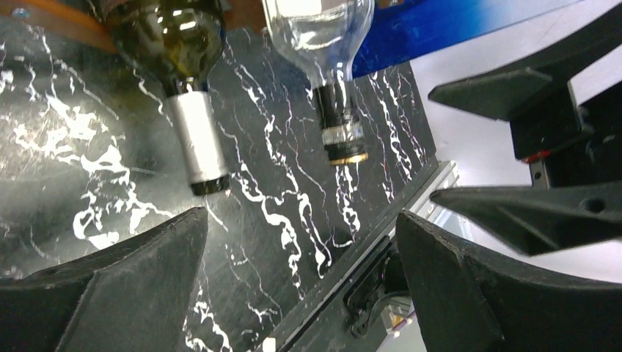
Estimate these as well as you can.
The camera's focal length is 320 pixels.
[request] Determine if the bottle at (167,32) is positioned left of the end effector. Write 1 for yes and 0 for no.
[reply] 1
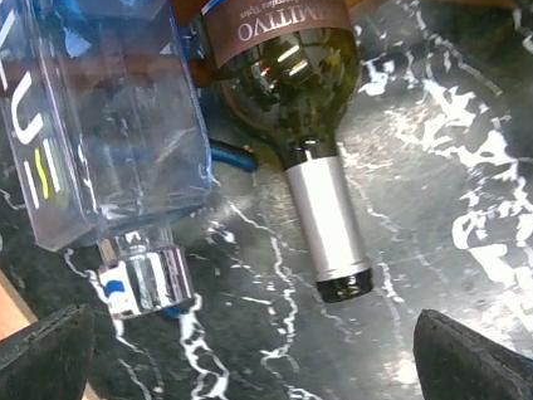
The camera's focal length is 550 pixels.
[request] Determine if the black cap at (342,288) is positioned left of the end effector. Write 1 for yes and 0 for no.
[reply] 0
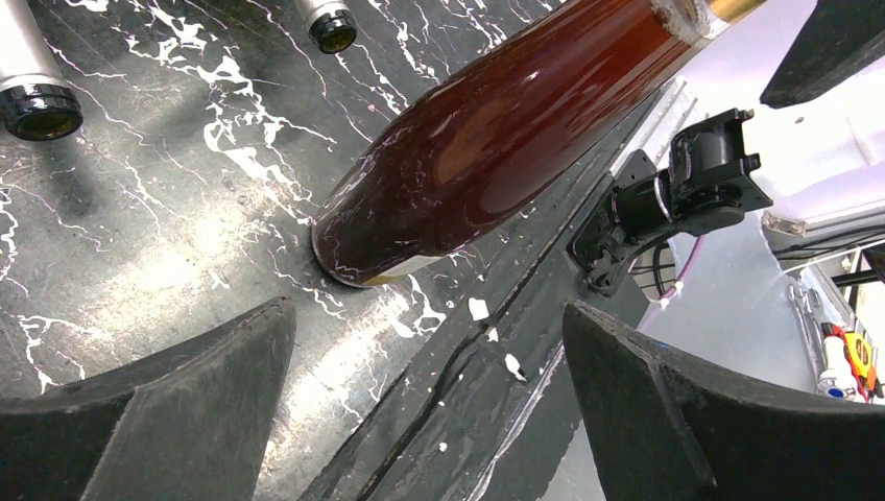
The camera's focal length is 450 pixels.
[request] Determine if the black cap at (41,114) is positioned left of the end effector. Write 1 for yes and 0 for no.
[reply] 1
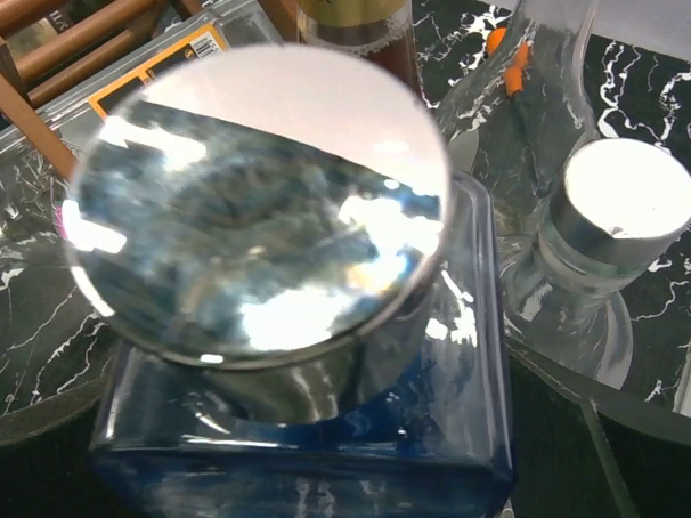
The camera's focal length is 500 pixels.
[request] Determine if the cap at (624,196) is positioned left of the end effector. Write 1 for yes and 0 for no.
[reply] 0
